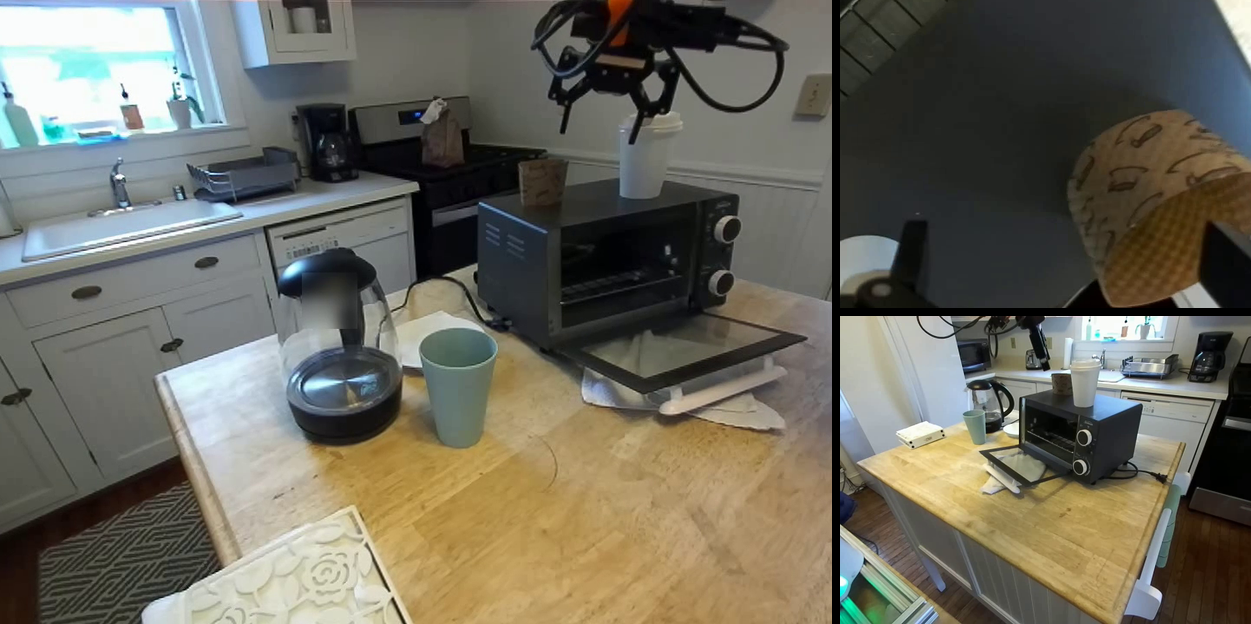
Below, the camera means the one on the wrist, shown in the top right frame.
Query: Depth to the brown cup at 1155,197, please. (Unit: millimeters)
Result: It's about 223 millimeters away.
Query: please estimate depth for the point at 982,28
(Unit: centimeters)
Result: Roughly 21.7 centimeters.
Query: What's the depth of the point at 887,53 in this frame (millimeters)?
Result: 339 millimeters, roughly.
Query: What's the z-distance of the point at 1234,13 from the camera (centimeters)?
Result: Maybe 50.6 centimeters.
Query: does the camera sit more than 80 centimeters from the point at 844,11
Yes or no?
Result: No.
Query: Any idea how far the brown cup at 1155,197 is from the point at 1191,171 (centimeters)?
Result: About 2.0 centimeters apart.
